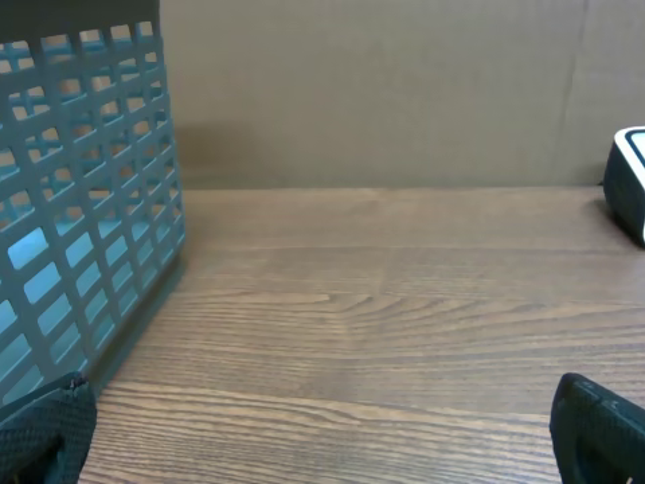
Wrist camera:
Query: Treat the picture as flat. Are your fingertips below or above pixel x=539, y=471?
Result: The fingertips appear above pixel x=539, y=471 in the picture.
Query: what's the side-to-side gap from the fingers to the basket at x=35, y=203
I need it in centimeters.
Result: Something like 15.3 centimeters to the left.
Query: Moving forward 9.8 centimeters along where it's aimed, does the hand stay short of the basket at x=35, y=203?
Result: Yes
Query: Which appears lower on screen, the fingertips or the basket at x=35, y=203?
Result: The fingertips are lower in the photo.
